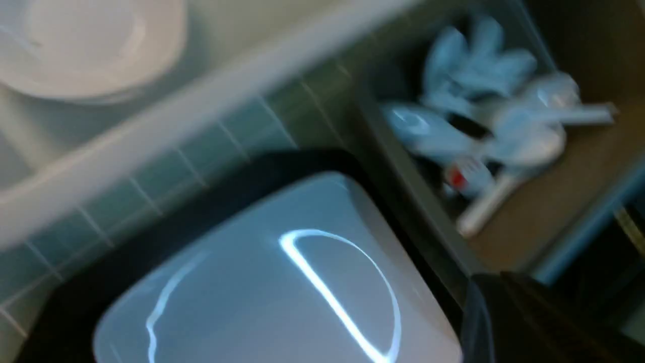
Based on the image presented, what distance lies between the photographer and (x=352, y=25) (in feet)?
0.760

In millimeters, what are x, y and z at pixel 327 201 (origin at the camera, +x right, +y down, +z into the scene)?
(-4, 10, 384)

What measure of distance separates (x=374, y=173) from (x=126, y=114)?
0.666 ft

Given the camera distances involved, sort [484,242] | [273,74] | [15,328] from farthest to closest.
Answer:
1. [484,242]
2. [15,328]
3. [273,74]

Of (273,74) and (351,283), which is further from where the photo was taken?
(351,283)

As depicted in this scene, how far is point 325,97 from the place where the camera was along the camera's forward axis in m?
0.392

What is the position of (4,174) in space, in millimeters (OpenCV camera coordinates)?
(-216, -10, 302)

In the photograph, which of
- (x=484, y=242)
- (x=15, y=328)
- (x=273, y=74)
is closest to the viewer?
(x=273, y=74)

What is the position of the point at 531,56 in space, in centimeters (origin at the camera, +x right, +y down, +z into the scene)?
(18.9, -12.7, 43.7)

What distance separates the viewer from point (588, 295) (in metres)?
0.478

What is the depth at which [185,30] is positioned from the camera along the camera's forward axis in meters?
0.348

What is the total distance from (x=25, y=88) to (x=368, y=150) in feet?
0.851

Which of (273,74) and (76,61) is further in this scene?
(76,61)

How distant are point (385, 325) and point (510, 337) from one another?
322 mm

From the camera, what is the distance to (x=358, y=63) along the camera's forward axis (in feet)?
1.322

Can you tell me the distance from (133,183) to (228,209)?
70 millimetres

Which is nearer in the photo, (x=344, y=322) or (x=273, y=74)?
(x=273, y=74)

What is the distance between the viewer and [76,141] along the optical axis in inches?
12.55

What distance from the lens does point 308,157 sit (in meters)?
0.383

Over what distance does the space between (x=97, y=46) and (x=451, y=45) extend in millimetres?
283

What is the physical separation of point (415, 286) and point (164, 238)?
0.705 ft

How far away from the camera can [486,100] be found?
0.414 meters

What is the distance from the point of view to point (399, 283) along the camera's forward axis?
401mm
